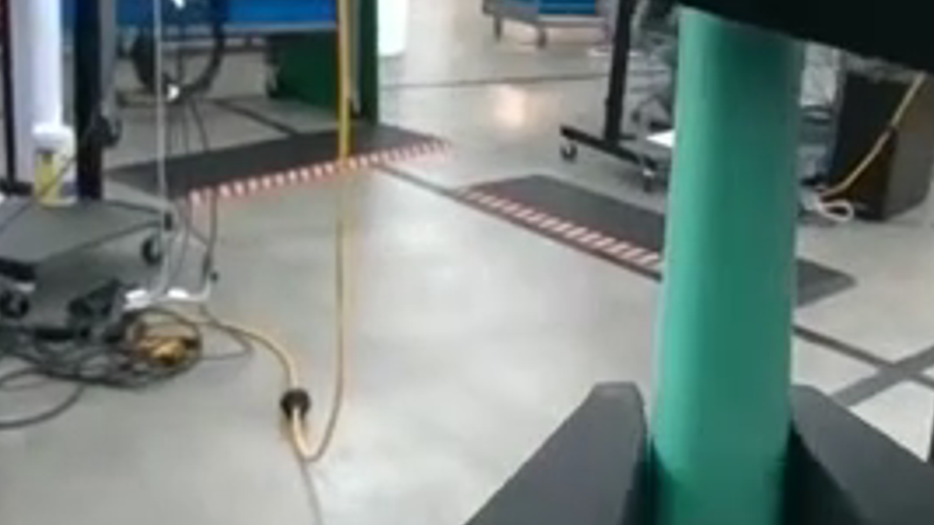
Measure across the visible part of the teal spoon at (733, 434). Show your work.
Real span ≈ 1.1 cm
Endpoints: (648, 431), (787, 436)
Span in pixels = √((787 − 648)² + (436 − 431)²) = 139 px
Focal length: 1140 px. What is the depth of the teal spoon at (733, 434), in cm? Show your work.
Distance from the camera = focal length × real span ÷ span in pixels = 1140 × 1.1 ÷ 139 = 9.0 cm
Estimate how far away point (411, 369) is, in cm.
270.6
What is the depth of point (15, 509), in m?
1.987
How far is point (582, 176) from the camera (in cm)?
442.1
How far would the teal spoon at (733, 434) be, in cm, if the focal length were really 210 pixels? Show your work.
Distance from the camera = focal length × real span ÷ span in pixels = 210 × 1.1 ÷ 139 = 1.7 cm
